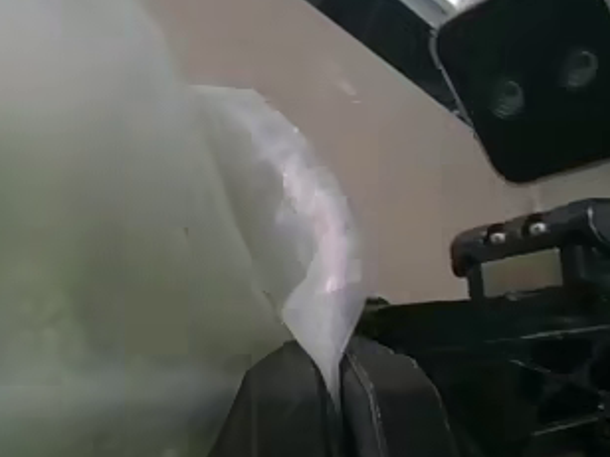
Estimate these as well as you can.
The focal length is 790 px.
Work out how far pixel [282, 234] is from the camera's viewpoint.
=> 8.9cm
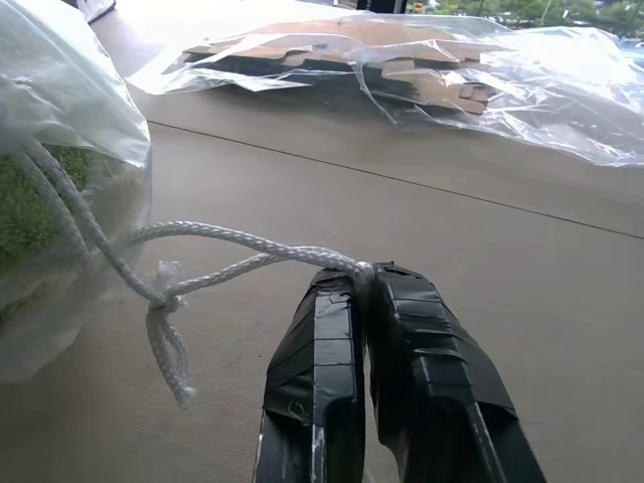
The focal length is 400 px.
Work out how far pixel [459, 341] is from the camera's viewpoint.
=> 6.5cm
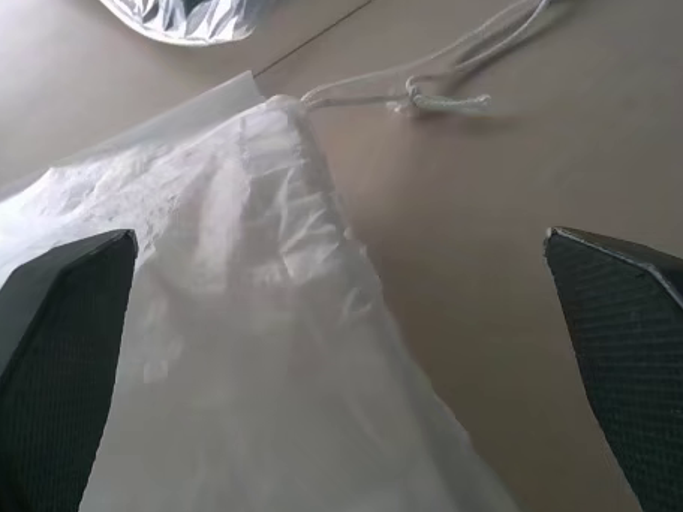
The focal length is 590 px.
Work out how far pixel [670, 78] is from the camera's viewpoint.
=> 17.1cm
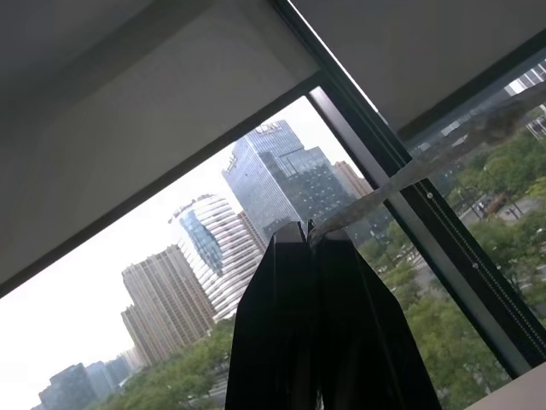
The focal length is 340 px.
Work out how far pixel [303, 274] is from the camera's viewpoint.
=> 7.2cm
